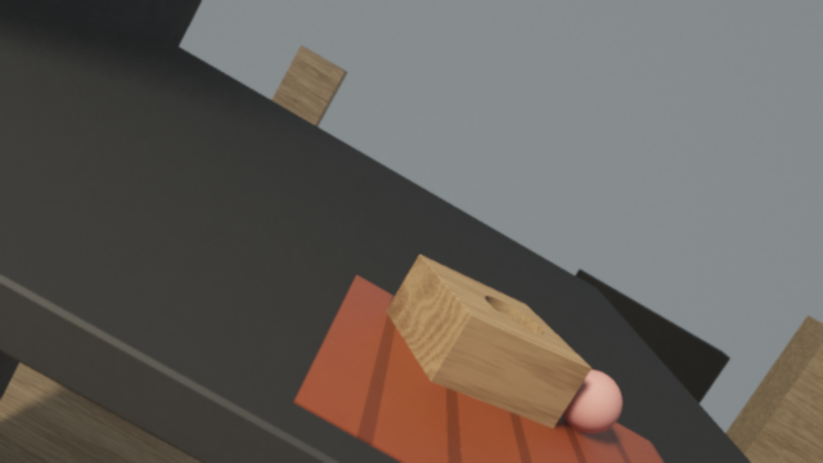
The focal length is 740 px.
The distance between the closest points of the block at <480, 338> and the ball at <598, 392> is 1.0 cm.
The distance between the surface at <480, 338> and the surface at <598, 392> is 10.6 cm.
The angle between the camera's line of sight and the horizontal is 9°.
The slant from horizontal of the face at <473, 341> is 90°.
